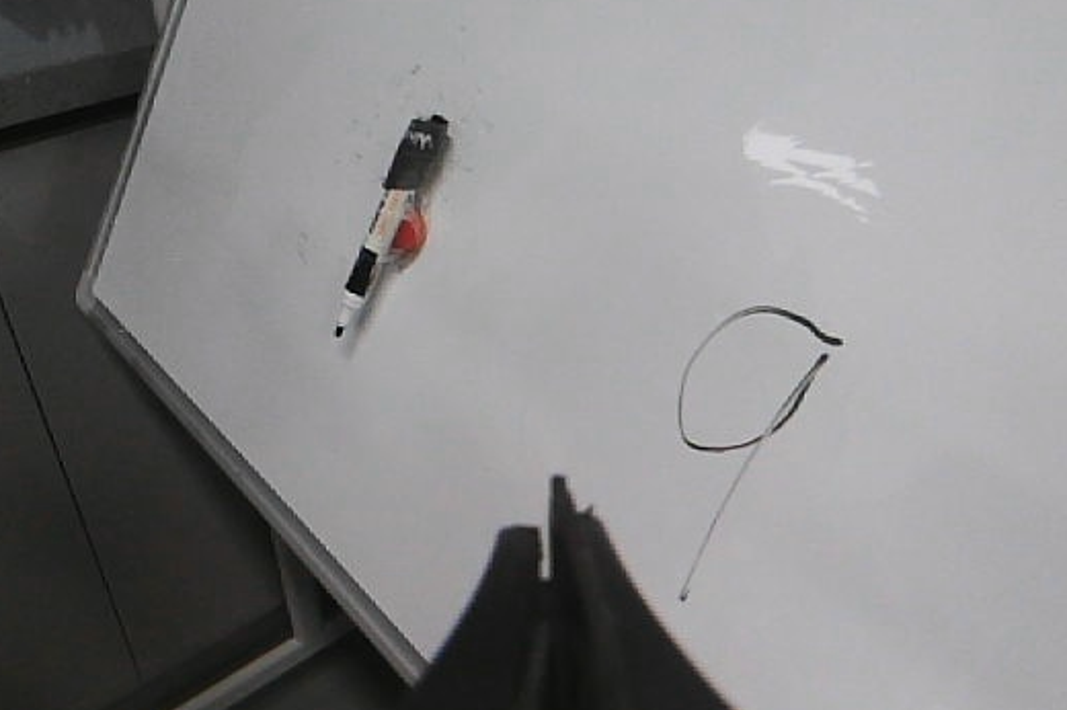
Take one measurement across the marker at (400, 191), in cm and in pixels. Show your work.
Physical size ~ 14.7 cm
Edge pixels: (335, 333), (436, 115)
Apparent size = sqrt((436 - 335)**2 + (333 - 115)**2) = 240 px
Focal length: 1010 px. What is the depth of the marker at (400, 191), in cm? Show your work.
Depth = focal length * physical size / apparent size = 1010 * 14.7 / 240 = 61.9 cm
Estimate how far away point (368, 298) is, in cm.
61.9
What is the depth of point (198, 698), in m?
1.272
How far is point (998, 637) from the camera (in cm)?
35.9
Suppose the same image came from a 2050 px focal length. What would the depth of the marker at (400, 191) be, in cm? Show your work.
Depth = focal length * physical size / apparent size = 2050 * 14.7 / 240 = 125.6 cm
